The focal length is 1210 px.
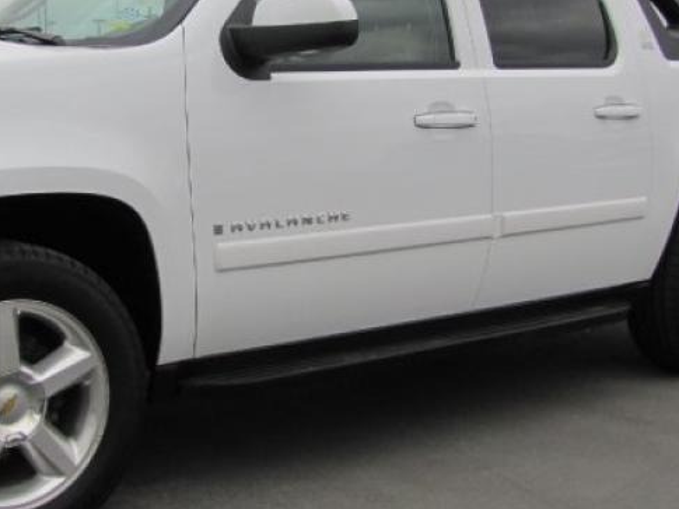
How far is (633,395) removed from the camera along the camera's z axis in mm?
5043

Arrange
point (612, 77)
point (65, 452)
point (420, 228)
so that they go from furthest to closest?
point (612, 77)
point (420, 228)
point (65, 452)

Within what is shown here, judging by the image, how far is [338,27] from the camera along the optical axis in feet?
10.9

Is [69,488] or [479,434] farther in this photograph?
[479,434]

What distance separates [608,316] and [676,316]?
47 centimetres

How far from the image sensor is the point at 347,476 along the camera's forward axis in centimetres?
394

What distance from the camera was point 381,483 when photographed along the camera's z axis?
12.8 ft

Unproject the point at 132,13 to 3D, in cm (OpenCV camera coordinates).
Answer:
(-62, -72, 354)

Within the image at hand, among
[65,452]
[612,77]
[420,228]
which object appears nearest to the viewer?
[65,452]

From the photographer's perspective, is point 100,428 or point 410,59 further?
point 410,59

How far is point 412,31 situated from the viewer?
4.05m

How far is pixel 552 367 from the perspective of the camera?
5.50m

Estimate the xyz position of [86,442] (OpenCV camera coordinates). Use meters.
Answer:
(-0.69, 0.52, 3.29)

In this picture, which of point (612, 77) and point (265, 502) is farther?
point (612, 77)

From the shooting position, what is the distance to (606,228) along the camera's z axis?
465 cm

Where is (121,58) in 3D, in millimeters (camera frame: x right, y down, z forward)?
(-596, -538, 3246)

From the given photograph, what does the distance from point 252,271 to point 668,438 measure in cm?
179

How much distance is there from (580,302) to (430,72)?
48.5 inches

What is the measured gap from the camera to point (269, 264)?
11.7 feet

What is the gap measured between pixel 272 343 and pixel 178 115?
2.57 feet

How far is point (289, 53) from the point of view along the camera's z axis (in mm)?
3409

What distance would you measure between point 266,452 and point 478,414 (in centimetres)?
94

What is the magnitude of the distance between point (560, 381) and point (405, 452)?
50.0 inches
